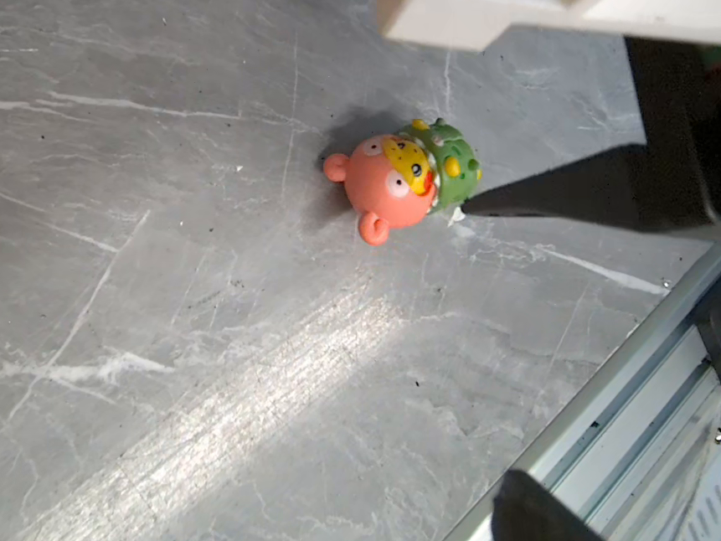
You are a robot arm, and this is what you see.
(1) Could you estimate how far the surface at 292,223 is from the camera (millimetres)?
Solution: Around 264 millimetres
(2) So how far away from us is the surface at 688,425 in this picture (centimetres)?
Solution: Around 43.2 centimetres
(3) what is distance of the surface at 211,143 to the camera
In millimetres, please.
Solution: Around 239 millimetres
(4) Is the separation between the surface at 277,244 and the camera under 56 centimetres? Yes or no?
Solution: Yes
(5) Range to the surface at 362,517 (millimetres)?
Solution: Around 291 millimetres
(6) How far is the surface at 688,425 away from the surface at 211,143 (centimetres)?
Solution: Around 35.4 centimetres
